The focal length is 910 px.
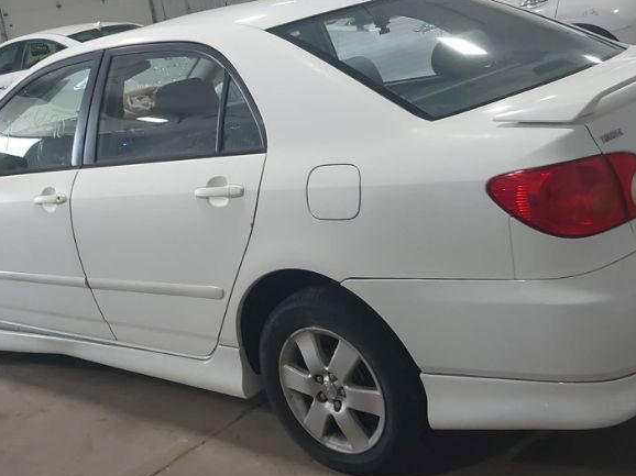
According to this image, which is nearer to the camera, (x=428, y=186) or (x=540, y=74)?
(x=428, y=186)

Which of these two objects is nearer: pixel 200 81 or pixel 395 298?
pixel 395 298

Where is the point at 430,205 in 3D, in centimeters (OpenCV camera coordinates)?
(29, -9, 237)

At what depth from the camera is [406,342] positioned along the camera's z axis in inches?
99.6

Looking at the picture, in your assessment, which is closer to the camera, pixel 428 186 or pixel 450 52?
pixel 428 186

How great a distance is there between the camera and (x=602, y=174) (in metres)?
2.25

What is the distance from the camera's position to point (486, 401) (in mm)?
2470

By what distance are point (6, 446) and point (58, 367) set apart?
0.75m

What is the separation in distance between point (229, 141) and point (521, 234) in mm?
1074

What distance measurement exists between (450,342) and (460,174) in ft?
1.50

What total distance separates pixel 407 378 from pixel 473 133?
0.73 meters

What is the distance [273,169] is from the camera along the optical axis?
2.73m

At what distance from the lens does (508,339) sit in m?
2.34

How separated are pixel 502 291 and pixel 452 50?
3.45 ft

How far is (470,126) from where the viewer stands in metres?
2.41

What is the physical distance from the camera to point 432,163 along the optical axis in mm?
2380

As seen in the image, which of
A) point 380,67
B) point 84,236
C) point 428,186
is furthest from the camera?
point 84,236

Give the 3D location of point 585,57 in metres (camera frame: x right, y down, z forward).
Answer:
(0.89, -0.60, 3.05)

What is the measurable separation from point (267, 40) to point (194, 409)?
4.97 ft

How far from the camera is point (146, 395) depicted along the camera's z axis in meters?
3.79

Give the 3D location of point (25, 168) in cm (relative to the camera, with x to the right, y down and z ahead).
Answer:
(-119, -28, 370)

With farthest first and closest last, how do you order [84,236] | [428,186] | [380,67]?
[84,236] → [380,67] → [428,186]

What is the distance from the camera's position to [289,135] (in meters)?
2.71
